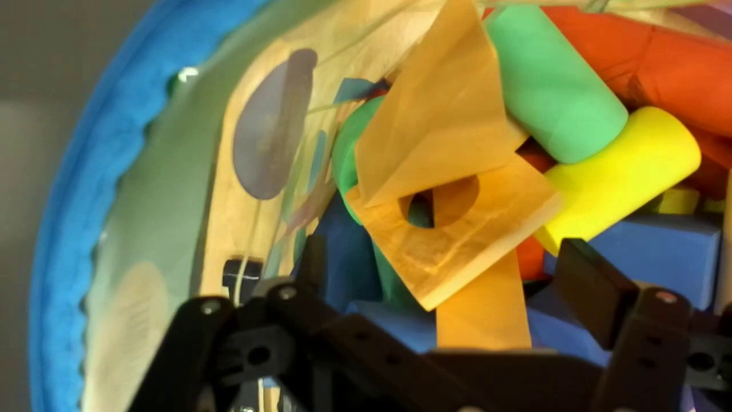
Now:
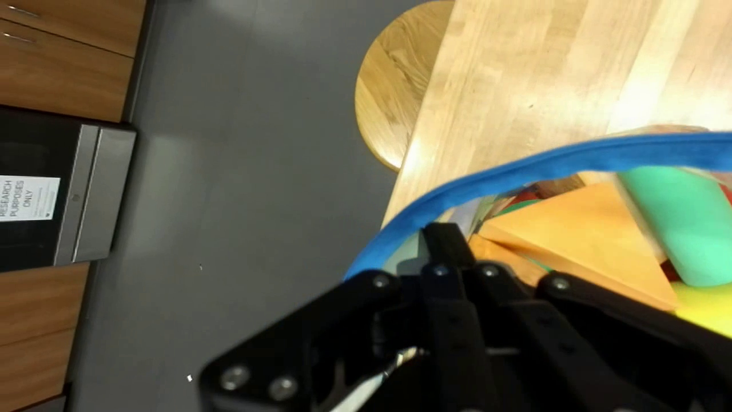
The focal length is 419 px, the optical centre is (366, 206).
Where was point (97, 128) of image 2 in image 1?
out of view
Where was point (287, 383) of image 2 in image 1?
on the gripper
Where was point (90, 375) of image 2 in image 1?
out of view
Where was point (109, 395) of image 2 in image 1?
out of view
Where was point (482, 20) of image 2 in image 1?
out of view
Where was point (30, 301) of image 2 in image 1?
out of view
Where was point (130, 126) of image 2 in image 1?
out of view
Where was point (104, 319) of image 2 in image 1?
out of view
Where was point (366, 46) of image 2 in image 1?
out of view
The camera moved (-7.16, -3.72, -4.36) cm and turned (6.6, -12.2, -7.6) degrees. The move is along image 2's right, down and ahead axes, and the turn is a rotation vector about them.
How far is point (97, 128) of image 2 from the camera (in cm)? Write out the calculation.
Same point in image 1: out of view, so can't triangulate
Depth ≈ 205.5 cm
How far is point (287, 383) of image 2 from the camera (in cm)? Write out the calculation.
Same point in image 1: it moves with the camera, so can't triangulate
Depth ≈ 8.5 cm
